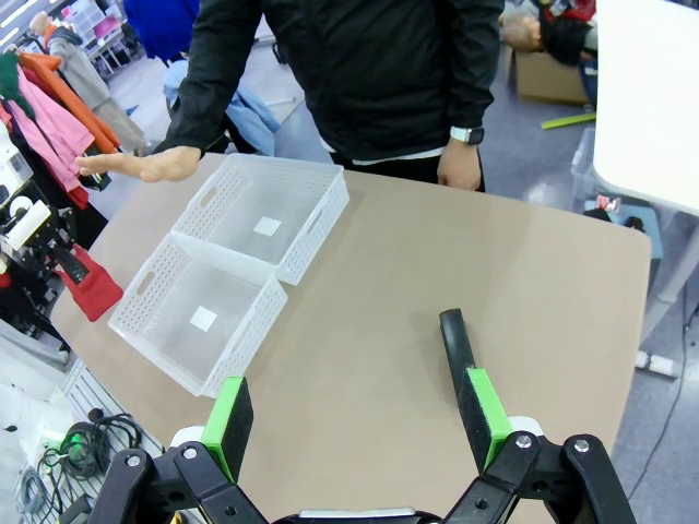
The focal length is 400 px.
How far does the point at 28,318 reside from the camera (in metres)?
1.786

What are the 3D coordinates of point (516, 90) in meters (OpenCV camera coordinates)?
(1.014, -1.102, 2.107)

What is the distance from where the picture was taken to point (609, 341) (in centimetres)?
42.9

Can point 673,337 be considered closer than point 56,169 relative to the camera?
Yes

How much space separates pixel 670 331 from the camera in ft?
3.742

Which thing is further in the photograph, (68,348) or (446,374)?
(68,348)

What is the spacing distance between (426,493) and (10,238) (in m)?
0.631

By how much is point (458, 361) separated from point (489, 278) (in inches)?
5.93

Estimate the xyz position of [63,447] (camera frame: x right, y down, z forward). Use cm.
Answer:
(-68.4, 42.3, 70.1)

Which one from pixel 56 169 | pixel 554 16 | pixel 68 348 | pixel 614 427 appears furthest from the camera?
pixel 68 348

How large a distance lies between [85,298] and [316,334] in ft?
1.168

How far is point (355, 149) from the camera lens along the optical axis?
806 mm

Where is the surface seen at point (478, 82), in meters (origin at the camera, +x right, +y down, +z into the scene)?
(0.215, -0.313, 0.587)

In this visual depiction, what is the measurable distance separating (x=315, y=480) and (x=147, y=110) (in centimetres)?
409.2

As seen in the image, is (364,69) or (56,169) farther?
(56,169)

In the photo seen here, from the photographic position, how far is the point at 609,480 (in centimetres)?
7.7

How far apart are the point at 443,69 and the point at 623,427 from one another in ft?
4.089

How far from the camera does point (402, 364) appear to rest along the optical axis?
0.511 meters

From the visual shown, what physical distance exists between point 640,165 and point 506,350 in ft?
1.422

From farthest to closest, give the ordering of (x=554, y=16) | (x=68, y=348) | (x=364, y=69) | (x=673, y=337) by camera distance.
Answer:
(x=68, y=348) > (x=554, y=16) > (x=673, y=337) > (x=364, y=69)

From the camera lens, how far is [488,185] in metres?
1.791

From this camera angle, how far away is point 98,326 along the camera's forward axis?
29.40 inches

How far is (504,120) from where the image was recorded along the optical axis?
1993 millimetres
